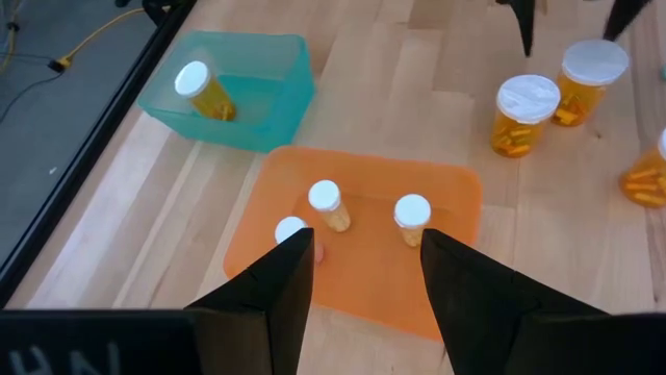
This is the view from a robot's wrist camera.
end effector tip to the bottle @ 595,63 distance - 29.2cm
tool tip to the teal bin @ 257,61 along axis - 36.8cm
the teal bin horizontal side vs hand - left
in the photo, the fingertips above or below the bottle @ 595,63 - below
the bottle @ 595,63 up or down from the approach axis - up
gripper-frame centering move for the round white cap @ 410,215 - right 4.6cm, then down 4.9cm
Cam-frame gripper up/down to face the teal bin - up
